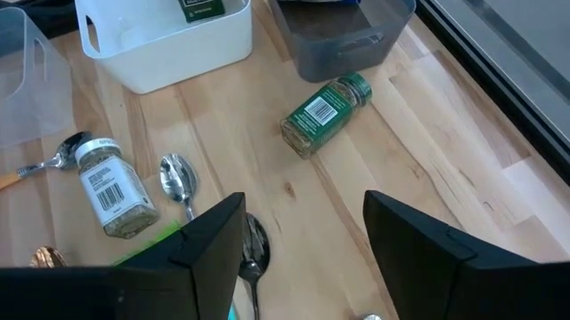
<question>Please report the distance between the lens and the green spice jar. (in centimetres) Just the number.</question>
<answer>31</answer>
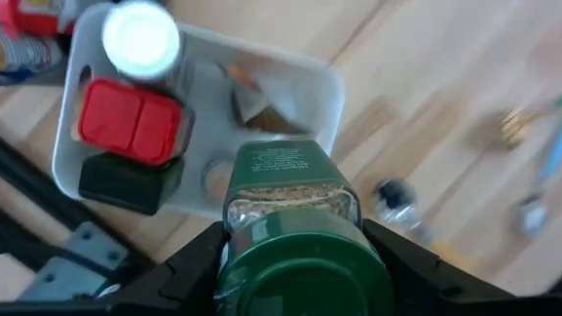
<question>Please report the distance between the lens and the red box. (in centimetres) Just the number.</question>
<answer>22</answer>
